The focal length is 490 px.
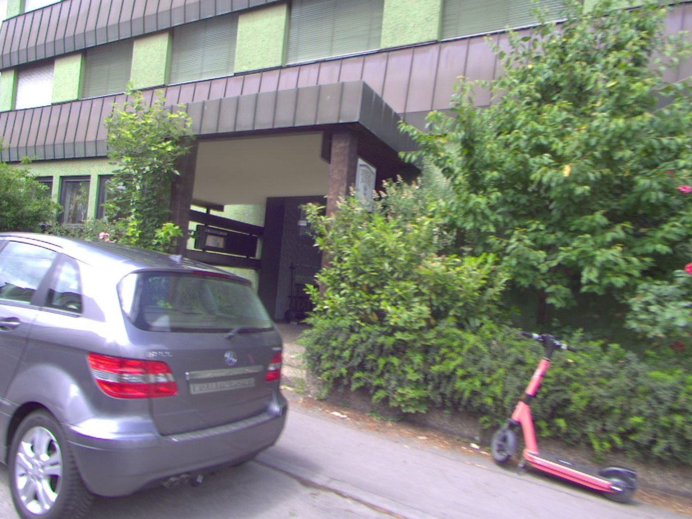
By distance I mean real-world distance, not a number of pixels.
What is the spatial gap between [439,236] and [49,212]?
10.7 meters

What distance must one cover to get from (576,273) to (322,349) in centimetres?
304

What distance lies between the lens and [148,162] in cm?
704

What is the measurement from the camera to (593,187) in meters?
5.51

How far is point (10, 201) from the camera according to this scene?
1105cm

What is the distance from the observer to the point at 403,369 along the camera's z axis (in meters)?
5.36

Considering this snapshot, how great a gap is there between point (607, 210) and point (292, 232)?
21.0 feet

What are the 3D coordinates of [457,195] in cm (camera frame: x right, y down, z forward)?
(146, -80, 659)

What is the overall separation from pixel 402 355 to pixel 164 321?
2.97 meters

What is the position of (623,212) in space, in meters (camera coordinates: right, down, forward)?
(3.12, -0.50, 5.83)

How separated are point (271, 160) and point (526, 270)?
12.1 ft

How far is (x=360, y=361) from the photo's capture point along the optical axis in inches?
216

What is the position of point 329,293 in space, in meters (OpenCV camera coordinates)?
(-0.21, 0.40, 6.03)

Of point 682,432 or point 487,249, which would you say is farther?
point 487,249

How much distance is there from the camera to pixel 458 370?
5076mm

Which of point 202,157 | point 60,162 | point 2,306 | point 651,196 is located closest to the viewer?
point 2,306

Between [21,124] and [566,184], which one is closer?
[566,184]

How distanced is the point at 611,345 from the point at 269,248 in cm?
631

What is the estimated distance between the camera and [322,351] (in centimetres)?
581

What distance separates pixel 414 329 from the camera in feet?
17.3

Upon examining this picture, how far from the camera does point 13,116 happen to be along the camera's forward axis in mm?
14317

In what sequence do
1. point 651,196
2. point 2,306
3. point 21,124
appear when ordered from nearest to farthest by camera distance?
point 2,306 < point 651,196 < point 21,124

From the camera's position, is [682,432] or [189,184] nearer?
[682,432]
